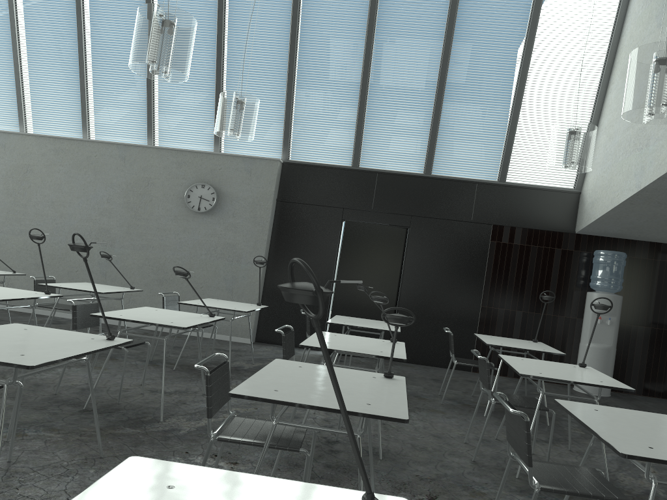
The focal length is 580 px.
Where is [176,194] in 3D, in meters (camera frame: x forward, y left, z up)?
(7.99, 2.17, 0.77)

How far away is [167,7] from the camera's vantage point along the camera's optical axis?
137 inches

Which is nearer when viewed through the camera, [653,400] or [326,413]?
[326,413]

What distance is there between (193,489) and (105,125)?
7.96 meters

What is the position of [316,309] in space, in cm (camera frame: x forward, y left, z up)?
(792, 24, -82)

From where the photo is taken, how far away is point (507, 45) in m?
7.28

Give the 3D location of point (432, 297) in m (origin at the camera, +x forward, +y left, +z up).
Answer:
(7.75, -1.33, -0.63)

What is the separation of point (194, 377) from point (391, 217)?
3.65 m

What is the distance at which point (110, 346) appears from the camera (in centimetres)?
290

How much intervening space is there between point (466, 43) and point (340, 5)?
1.69m

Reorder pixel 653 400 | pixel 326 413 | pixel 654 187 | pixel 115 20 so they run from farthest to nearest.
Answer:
pixel 115 20 > pixel 653 400 > pixel 654 187 > pixel 326 413

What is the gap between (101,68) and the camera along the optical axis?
811 centimetres

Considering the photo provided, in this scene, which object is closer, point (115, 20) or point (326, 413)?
point (326, 413)

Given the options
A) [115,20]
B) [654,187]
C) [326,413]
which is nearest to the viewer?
[326,413]

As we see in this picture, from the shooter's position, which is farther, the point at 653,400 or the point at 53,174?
the point at 53,174

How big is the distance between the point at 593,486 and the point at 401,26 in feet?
20.7

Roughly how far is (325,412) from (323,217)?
3721 millimetres

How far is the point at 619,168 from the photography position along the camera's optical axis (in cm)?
634

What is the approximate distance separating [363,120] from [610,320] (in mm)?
4009

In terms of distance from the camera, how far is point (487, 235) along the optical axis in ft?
25.3

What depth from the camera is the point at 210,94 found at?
7.99 m

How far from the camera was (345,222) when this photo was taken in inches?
303

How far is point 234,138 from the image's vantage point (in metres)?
5.45
